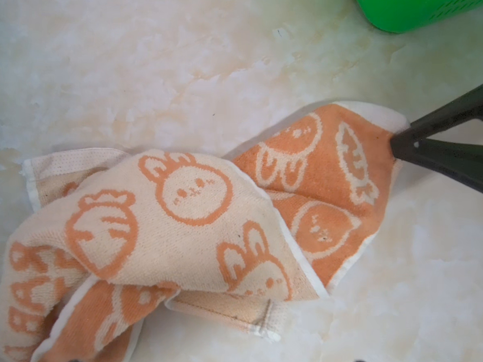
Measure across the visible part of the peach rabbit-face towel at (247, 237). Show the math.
Actual span ≈ 24.0 cm
Edge pixels: (1, 282), (383, 213)
Span in the image = √((383 − 1)² + (282 − 213)²) = 388 px
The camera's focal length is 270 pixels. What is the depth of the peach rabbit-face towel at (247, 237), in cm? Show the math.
Depth = focal length × actual span / span in the image = 270 × 24.0 / 388 = 16.7 cm
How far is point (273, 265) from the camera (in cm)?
16.9
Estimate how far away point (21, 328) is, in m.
0.145
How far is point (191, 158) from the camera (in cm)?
18.7
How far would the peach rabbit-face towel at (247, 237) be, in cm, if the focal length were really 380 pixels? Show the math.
Depth = focal length × actual span / span in the image = 380 × 24.0 / 388 = 23.5 cm
